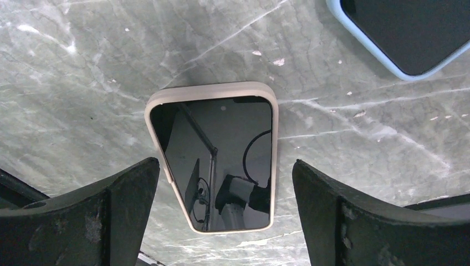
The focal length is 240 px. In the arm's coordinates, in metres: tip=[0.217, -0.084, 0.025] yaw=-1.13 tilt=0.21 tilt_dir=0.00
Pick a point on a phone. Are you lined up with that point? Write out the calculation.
Phone: pixel (211, 122)
Spot straight below the gripper: (223, 151)
Offset right in the picture ≈ -0.007 m
Offset up in the picture ≈ 0.024 m
Picture right, in the arm's axes = (cos(yaw), sin(yaw)) = (cos(-1.13), sin(-1.13)) = (0.427, -0.904)
Picture up, in the arm's axes = (-sin(yaw), cos(yaw)) = (0.904, 0.427)
Move = offset right × picture right + offset up × picture up = -0.007 × (0.427, -0.904) + 0.024 × (0.904, 0.427) = (0.019, 0.017) m
Target = tip + move = (0.217, -0.084) + (0.019, 0.017) = (0.236, -0.067) m
Length of the move = √(0.019² + 0.017²) = 0.025 m
Lined up (within 0.02 m)? 0.025 ≥ 0.02, so no
